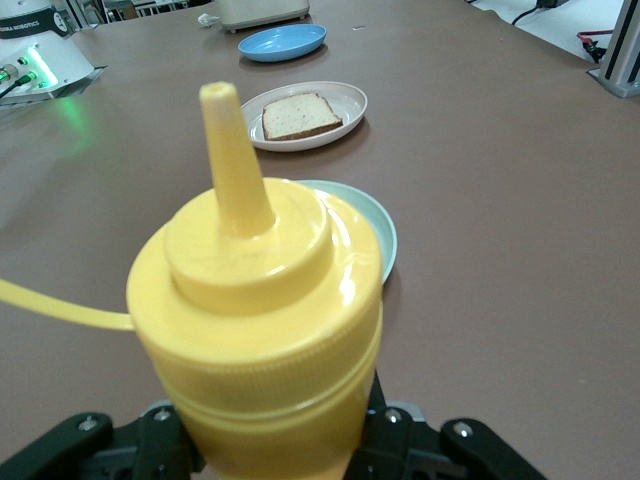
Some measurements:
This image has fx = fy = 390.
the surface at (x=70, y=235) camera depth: 454 millimeters.
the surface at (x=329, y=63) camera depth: 759 millimeters.
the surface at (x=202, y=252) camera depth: 80 millimeters.
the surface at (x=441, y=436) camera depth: 107 millimeters.
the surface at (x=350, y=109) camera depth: 565 millimeters.
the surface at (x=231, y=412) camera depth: 83 millimeters.
